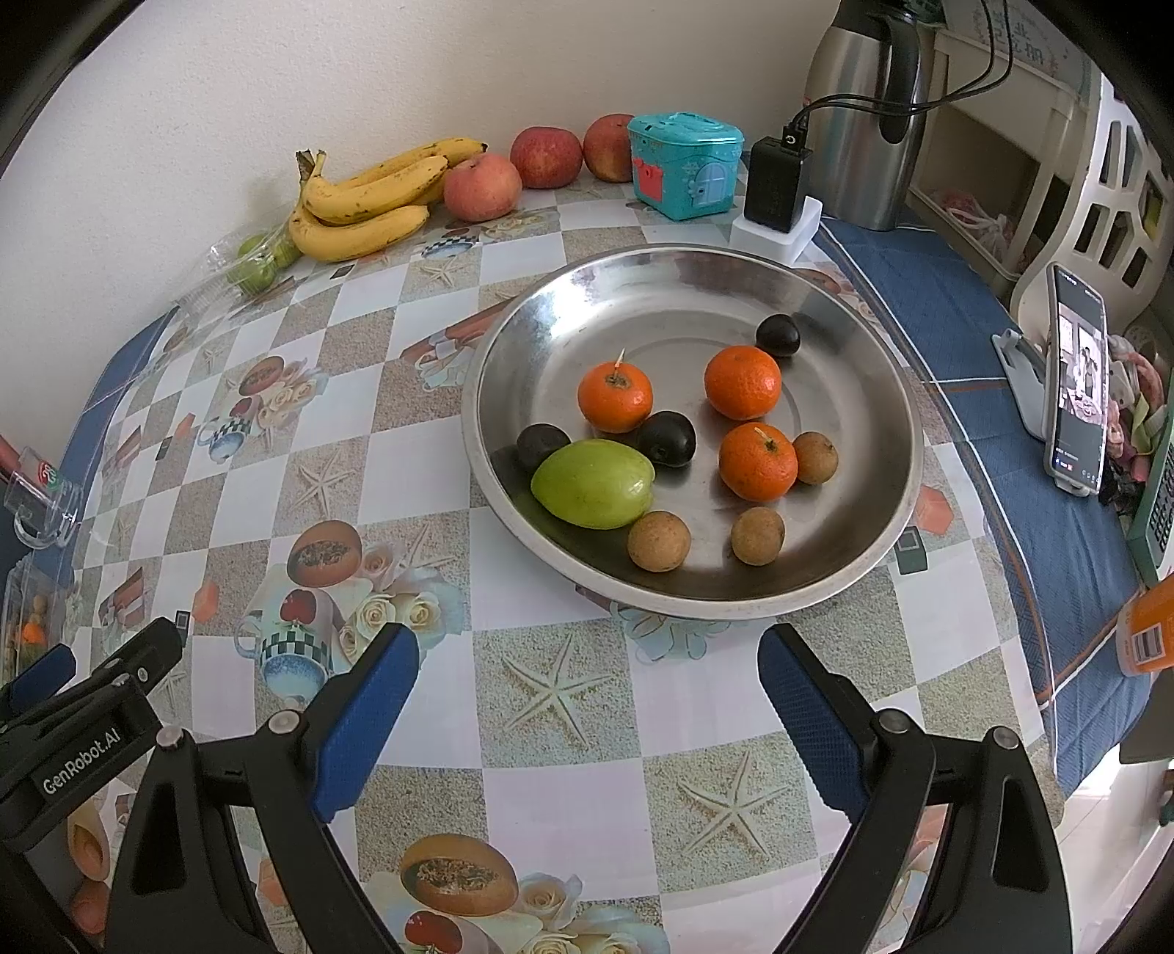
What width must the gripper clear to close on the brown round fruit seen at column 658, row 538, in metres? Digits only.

0.026

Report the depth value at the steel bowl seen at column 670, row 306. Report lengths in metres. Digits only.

0.264

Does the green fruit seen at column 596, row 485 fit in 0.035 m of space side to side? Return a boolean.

false

